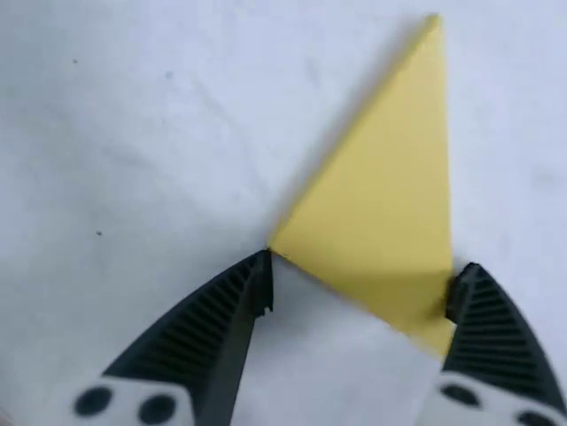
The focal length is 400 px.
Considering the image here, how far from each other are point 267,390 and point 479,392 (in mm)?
84

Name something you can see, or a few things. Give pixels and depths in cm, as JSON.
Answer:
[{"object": "yellow triangle", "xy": [381, 204], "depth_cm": 11.5}]

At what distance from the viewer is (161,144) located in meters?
0.11

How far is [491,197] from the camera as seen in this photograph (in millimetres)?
115

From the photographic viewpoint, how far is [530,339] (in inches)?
3.55

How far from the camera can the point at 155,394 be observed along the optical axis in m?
0.07

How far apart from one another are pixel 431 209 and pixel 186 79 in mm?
77

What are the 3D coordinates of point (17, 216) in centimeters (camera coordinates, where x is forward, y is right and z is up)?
(12.2, -8.4, -0.1)

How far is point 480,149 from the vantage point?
111 mm

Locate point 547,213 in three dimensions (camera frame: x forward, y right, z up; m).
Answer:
(0.116, 0.074, 0.000)

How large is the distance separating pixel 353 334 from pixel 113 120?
0.10m

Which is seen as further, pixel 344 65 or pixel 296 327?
pixel 296 327

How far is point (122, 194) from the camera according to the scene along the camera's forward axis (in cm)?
11.9

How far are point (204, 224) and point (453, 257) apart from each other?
0.250ft

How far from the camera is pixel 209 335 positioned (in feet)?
0.31

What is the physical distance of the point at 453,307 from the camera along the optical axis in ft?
0.37

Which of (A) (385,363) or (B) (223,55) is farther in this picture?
(A) (385,363)
